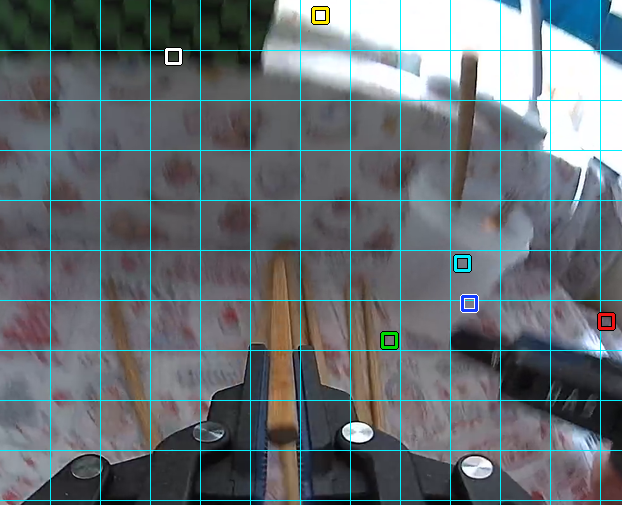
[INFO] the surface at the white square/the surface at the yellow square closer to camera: The surface at the white square.
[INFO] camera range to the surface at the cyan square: 24 centimeters.
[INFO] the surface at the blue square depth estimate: 27 centimeters.
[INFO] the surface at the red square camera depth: 39 centimeters.
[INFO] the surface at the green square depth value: 27 centimeters.
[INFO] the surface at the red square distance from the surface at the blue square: 30 centimeters.
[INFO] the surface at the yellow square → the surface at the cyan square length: 25 centimeters.
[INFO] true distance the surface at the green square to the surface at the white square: 23 centimeters.
